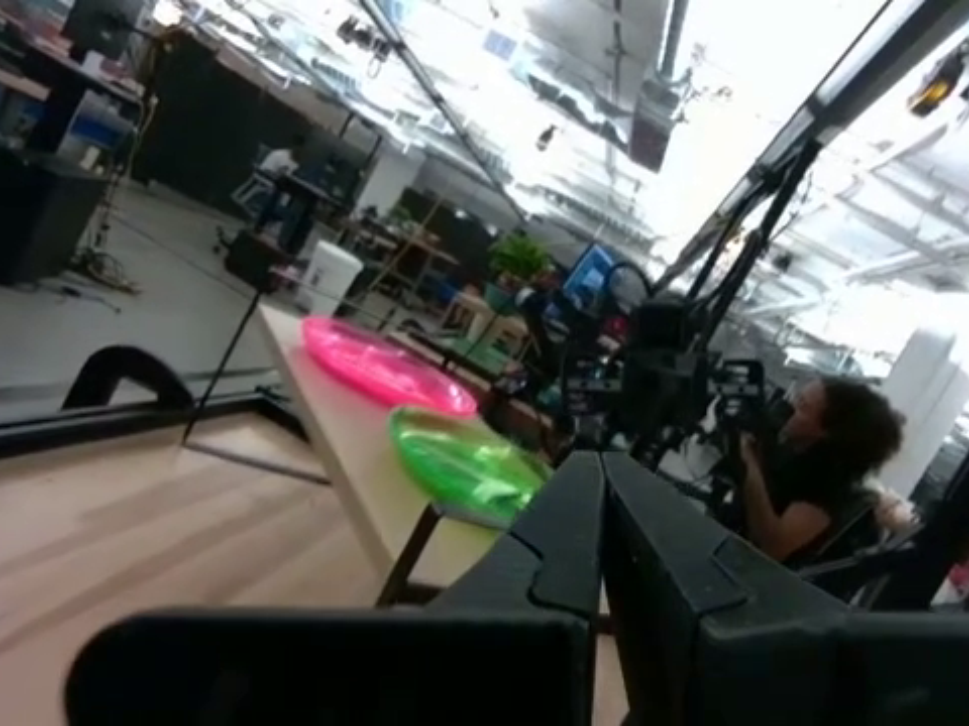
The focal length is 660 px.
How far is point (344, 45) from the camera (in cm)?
540.8
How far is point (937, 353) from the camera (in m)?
4.76
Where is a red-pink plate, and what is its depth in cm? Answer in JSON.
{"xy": [374, 366], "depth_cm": 54.3}
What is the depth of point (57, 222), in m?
3.10
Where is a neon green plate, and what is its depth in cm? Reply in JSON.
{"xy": [473, 470], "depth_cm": 41.0}
